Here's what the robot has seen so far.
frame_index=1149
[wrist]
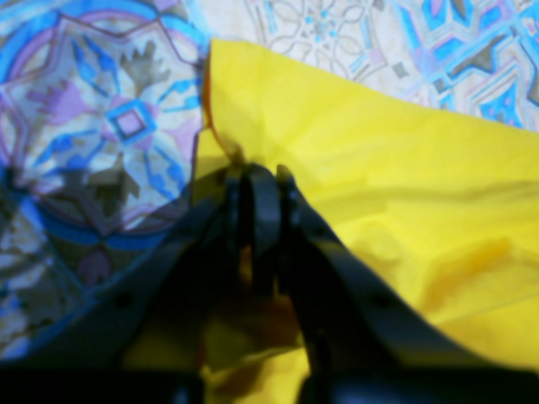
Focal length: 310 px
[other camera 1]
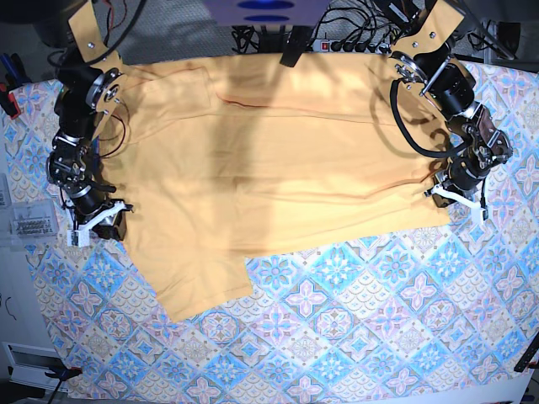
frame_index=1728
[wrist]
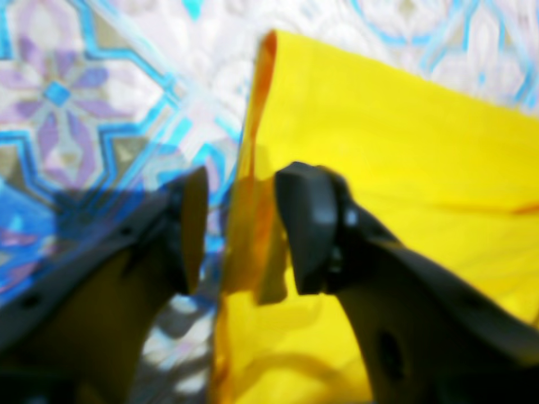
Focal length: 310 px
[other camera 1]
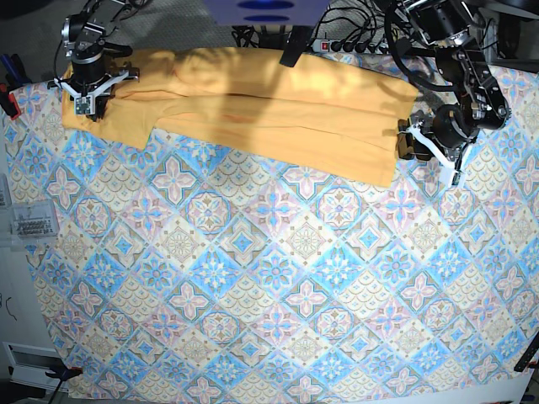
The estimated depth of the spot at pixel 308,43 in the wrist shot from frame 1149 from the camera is thirteen centimetres.
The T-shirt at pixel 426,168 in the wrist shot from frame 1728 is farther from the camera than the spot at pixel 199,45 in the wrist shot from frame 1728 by four centimetres.
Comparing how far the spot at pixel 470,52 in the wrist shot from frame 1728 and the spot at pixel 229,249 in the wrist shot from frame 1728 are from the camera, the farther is the spot at pixel 470,52 in the wrist shot from frame 1728.
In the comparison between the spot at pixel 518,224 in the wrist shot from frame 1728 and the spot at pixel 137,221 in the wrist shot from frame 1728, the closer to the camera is the spot at pixel 137,221 in the wrist shot from frame 1728.
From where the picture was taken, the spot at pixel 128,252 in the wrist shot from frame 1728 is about eight centimetres away.
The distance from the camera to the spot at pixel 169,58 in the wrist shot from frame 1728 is fourteen centimetres.
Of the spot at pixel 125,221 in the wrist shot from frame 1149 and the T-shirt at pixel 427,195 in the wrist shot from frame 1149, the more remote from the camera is the T-shirt at pixel 427,195 in the wrist shot from frame 1149.
